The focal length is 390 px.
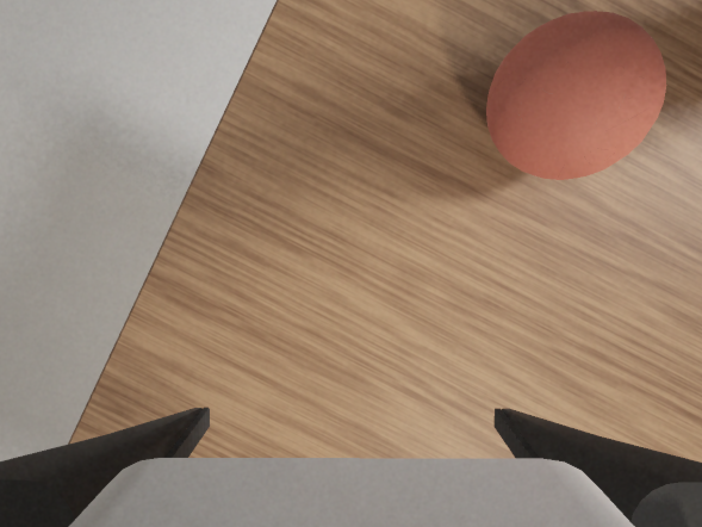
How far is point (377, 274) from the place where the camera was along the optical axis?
226mm

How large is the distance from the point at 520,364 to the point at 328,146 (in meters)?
0.169

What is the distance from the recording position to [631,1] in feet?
0.683

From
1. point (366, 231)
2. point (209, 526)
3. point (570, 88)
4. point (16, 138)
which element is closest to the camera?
point (209, 526)

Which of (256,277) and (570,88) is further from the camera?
(256,277)

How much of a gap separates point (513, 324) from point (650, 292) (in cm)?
8.0

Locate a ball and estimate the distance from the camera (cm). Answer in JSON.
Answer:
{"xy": [576, 94], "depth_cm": 14.9}

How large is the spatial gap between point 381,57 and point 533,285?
15.5 cm

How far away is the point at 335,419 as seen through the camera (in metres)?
0.235

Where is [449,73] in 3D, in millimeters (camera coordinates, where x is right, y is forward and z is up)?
(55, 214, 105)

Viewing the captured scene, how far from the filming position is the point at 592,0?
208 millimetres

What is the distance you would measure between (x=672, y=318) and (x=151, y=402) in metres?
0.311

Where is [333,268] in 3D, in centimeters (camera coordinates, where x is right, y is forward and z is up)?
(-1.1, 22.6, -0.3)

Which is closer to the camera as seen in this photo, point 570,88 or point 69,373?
point 570,88

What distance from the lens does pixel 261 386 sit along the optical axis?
0.234 m

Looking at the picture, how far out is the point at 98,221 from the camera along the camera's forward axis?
0.845m

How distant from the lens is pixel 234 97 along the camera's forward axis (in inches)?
8.53

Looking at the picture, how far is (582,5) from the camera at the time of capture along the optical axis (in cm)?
20.9
